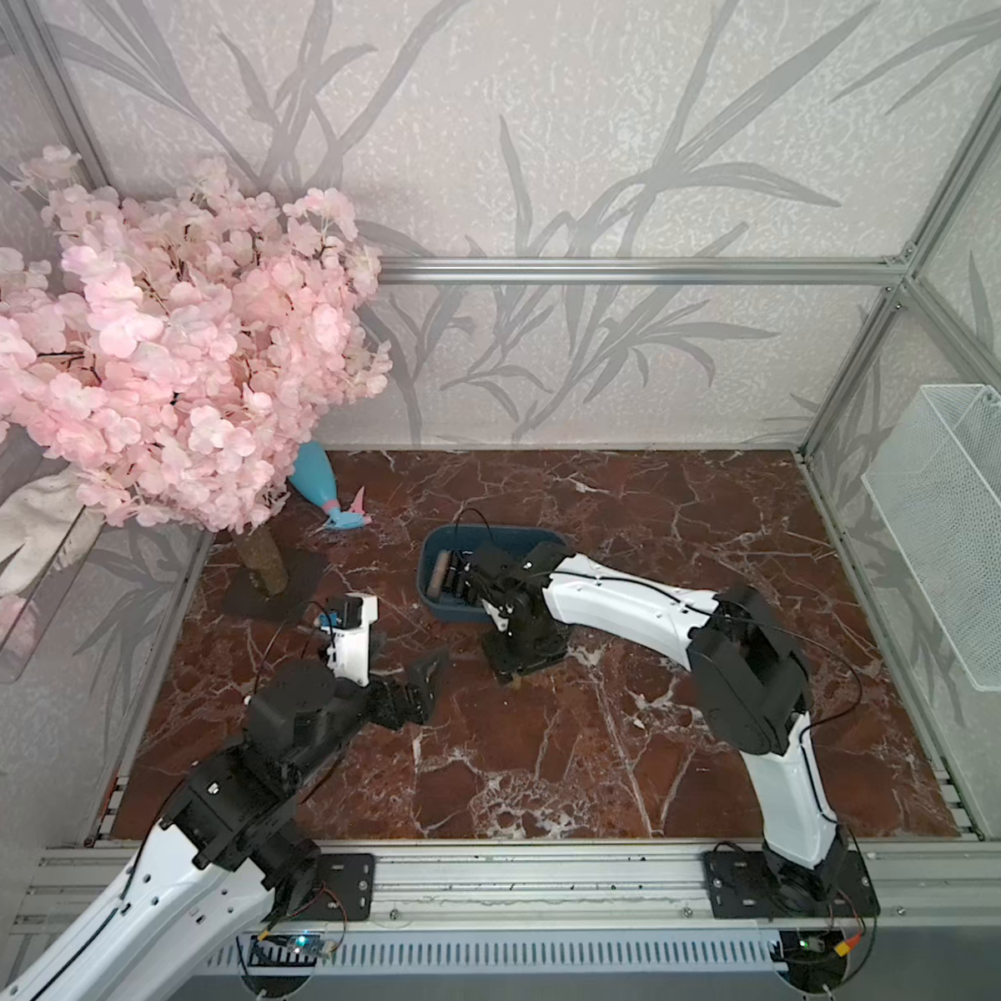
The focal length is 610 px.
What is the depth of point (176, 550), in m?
1.098
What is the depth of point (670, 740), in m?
0.869
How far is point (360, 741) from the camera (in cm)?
86.8
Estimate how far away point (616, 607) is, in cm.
59.7
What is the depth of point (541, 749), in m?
0.860
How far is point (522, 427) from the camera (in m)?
1.239
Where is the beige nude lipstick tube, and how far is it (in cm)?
(435, 590), 101.0 cm
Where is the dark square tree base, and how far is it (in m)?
(243, 596), 1.008 m
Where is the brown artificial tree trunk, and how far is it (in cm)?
(258, 551), 92.1 cm
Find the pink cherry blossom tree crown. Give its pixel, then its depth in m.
(167, 389), 0.599 m
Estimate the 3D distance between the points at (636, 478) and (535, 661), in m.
0.511
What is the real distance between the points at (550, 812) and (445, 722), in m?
0.187
